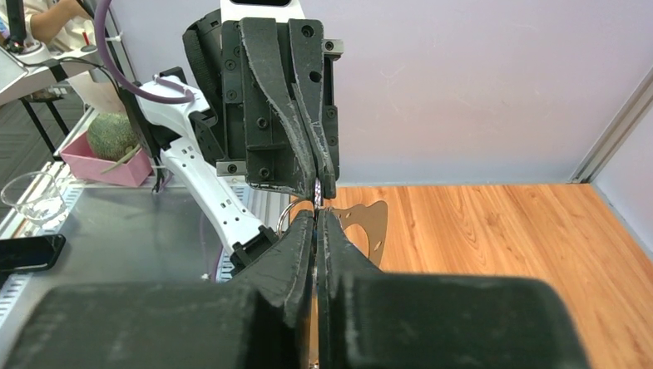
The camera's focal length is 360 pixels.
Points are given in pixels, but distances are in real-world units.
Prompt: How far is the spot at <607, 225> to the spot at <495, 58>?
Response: The vector from the spot at <607, 225> to the spot at <495, 58> has a length of 0.437 m.

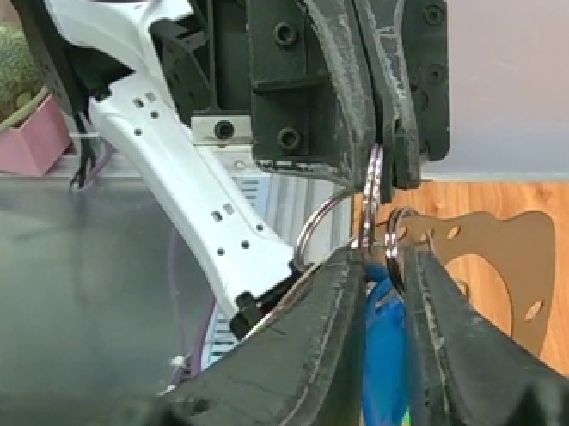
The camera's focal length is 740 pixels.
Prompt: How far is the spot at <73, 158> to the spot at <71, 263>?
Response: The vector from the spot at <73, 158> to the spot at <71, 263> has a length of 0.151 m.

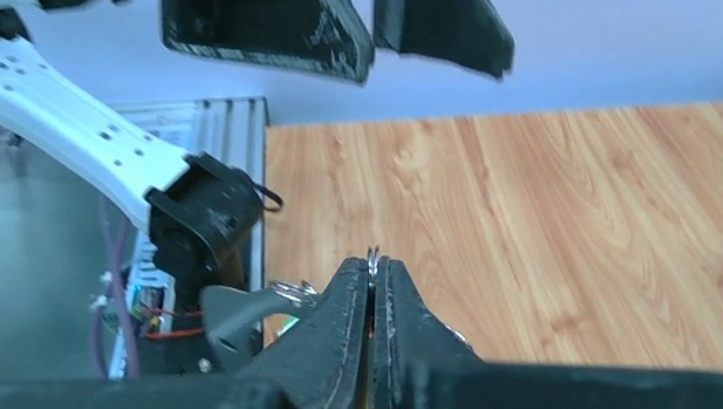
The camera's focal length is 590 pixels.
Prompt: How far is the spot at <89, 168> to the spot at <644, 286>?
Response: The vector from the spot at <89, 168> to the spot at <644, 286> has a length of 0.523 m.

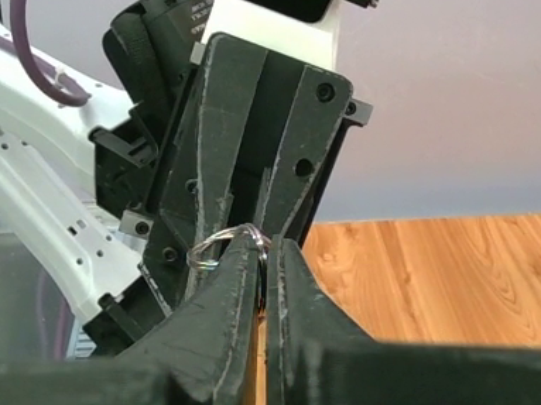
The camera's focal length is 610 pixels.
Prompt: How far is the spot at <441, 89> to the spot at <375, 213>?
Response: The vector from the spot at <441, 89> to the spot at <375, 213> has a length of 0.207 m.

